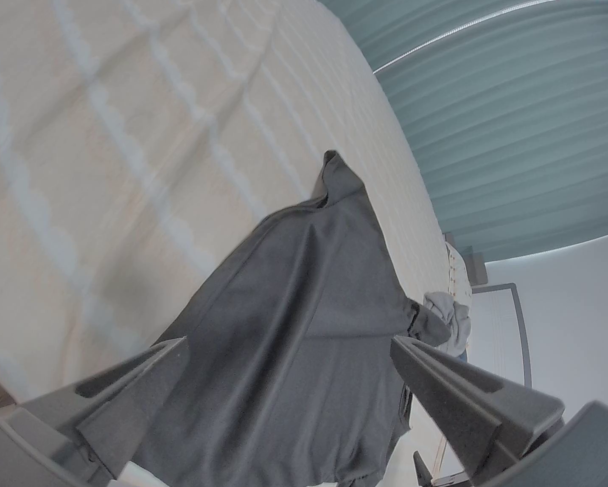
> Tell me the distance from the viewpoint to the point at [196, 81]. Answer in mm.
164
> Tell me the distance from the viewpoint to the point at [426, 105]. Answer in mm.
1155
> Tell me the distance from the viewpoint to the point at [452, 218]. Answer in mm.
1534
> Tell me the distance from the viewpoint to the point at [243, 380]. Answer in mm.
150
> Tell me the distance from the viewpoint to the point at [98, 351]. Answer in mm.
89
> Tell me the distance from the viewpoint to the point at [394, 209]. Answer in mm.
533
